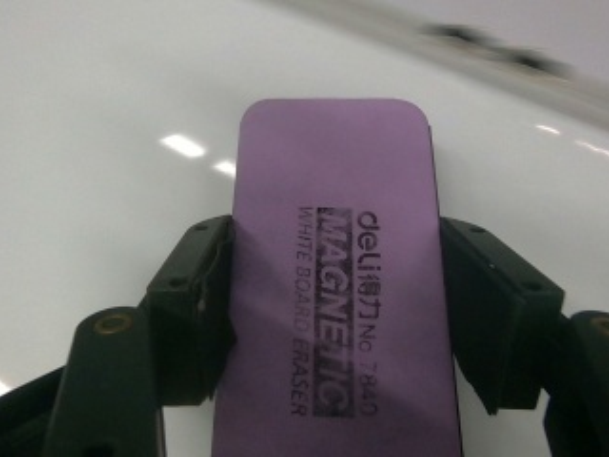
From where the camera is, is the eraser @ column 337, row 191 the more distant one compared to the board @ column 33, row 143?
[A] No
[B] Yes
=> [A]
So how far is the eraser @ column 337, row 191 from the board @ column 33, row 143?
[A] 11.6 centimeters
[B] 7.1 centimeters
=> [A]
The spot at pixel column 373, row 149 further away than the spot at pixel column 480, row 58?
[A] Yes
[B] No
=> [B]
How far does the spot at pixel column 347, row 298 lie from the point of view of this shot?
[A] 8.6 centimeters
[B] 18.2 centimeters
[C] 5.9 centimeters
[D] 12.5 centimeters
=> [A]
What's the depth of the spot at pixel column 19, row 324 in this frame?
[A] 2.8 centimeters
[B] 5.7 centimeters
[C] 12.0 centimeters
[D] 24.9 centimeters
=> [C]
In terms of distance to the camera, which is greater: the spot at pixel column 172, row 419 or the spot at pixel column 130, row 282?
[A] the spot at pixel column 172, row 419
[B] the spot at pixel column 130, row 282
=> [B]
